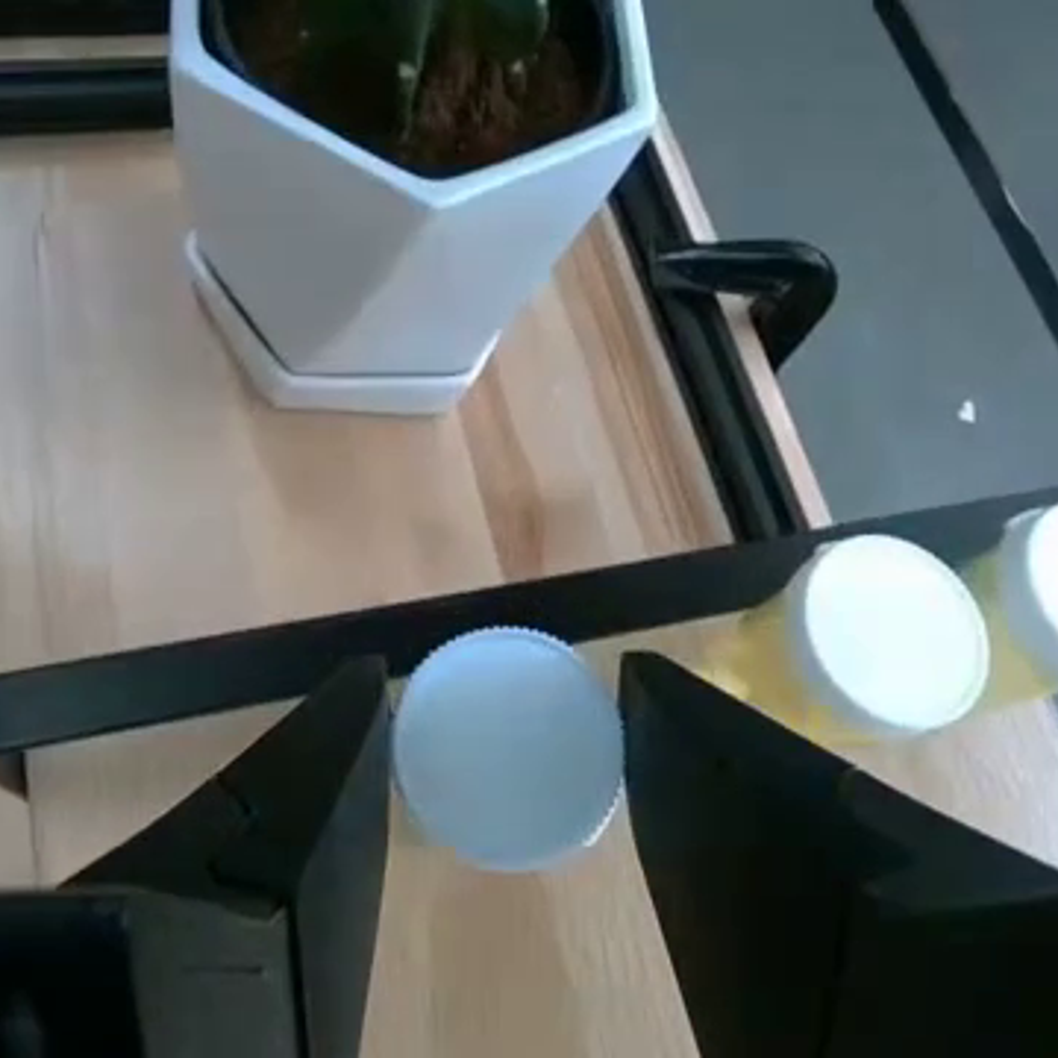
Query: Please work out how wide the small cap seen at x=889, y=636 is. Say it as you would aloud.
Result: one inch
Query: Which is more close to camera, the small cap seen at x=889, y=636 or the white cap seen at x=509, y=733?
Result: the white cap
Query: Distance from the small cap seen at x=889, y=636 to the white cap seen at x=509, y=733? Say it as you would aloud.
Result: two inches
